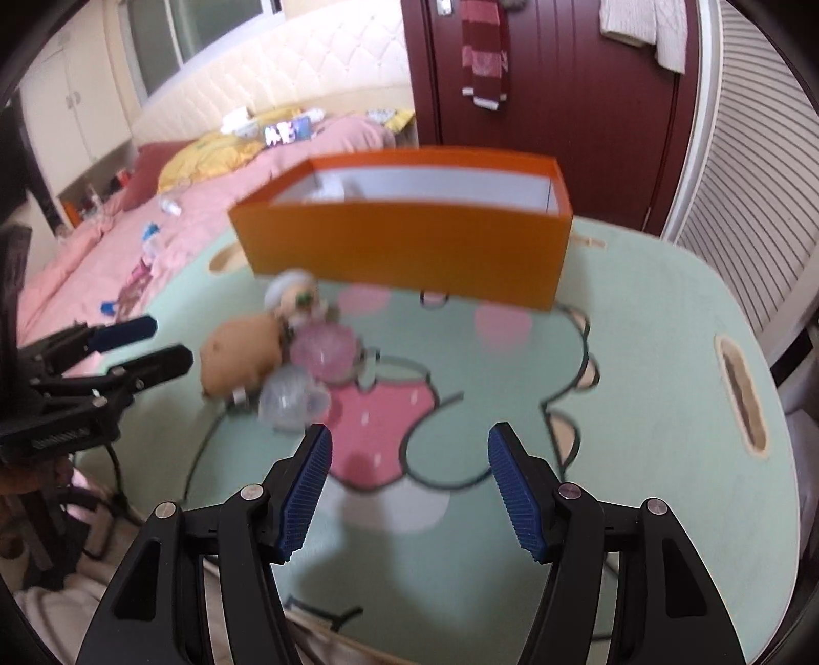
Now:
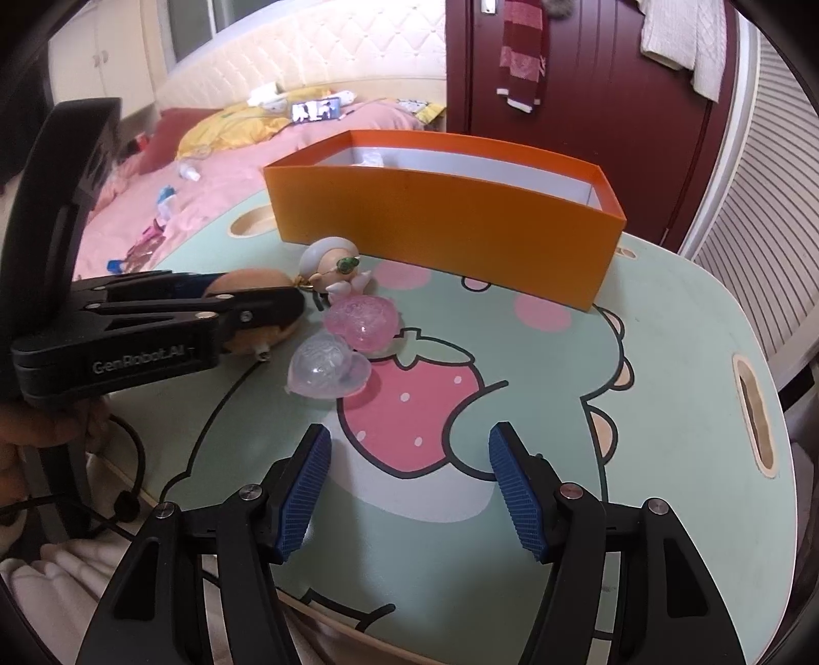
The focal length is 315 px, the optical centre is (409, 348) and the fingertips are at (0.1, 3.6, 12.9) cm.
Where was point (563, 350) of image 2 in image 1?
[522, 355]
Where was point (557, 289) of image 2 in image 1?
[514, 295]
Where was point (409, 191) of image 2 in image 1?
[363, 219]
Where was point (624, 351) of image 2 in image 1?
[589, 348]
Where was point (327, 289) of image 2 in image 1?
[290, 322]
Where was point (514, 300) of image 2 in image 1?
[473, 312]
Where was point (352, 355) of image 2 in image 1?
[315, 383]
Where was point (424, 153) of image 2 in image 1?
[383, 172]
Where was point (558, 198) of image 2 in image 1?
[508, 210]
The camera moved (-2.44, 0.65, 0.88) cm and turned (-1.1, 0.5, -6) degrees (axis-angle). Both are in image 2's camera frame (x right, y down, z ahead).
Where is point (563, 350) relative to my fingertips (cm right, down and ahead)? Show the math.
Same point in image 1: (522, 355)
Lens distortion: too large to triangulate
Depth ≈ 16.0 cm
Right of the camera ≈ 8.5 cm
Down from the camera ≈ 0.1 cm
From the fingertips = (right, down, depth) - fingertips = (8.5, 0.1, 16.0) - (0.1, 3.6, 12.9) = (8.4, -3.5, 3.1) cm
Between the fingers? no
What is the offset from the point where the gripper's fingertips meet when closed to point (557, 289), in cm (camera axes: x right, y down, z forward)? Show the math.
Same point in image 1: (514, 295)
Lens distortion: too large to triangulate
Depth ≈ 17.6 cm
Right of the camera ≈ 9.1 cm
Down from the camera ≈ -3.6 cm
From the fingertips = (right, down, depth) - fingertips = (9.1, -3.6, 17.6) - (0.1, 3.6, 12.9) = (9.0, -7.2, 4.7) cm
Between the fingers? no
